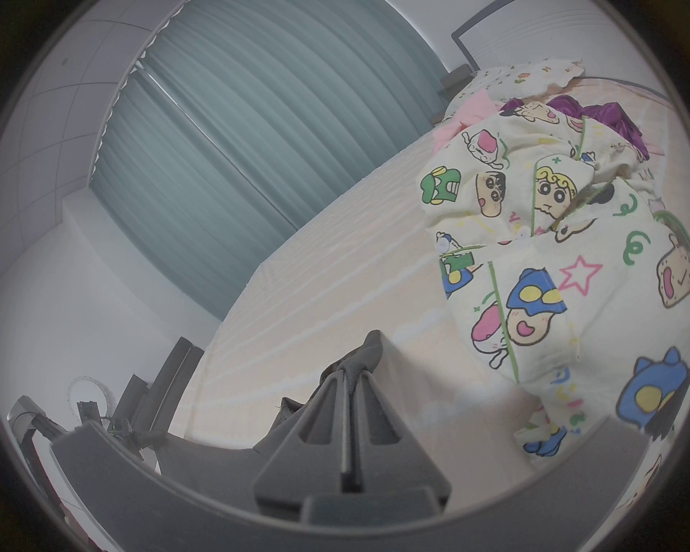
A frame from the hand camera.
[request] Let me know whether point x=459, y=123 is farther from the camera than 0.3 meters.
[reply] no
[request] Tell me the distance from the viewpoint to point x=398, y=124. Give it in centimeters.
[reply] 110.4 centimeters
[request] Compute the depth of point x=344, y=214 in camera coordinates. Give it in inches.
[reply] 25.2 inches
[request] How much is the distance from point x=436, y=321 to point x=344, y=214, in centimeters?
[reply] 55.7 centimeters
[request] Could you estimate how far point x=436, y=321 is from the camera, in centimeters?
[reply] 15.4 centimeters
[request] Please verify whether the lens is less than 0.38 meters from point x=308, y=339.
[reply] yes
